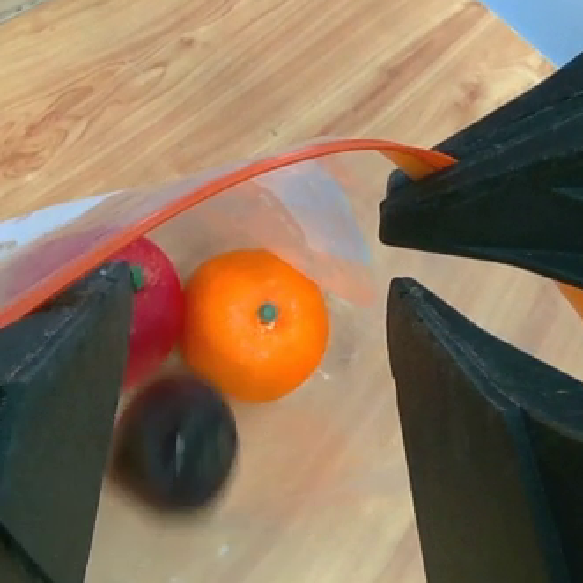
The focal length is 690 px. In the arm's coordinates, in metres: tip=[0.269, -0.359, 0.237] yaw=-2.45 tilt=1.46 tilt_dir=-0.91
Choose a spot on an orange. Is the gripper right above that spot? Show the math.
Orange: pixel (256, 326)
Spot straight below the gripper: (134, 463)
Gap right in the picture ≈ 0.045 m
Gap up in the picture ≈ 0.061 m
Picture right, in the arm's axes = (cos(yaw), sin(yaw)) = (cos(-2.45), sin(-2.45)) = (-0.770, -0.638)
Picture up, in the arm's axes = (-sin(yaw), cos(yaw)) = (0.638, -0.770)
Move = gap right × picture right + gap up × picture up = 0.045 × (-0.770, -0.638) + 0.061 × (0.638, -0.770) = (0.004, -0.076) m
New position = tip + move = (0.269, -0.359) + (0.004, -0.076) = (0.273, -0.435) m
Length of the move = √(0.004² + (-0.076)²) = 0.076 m
Lined up (within 0.02 m)? 0.076 ≥ 0.02, so no
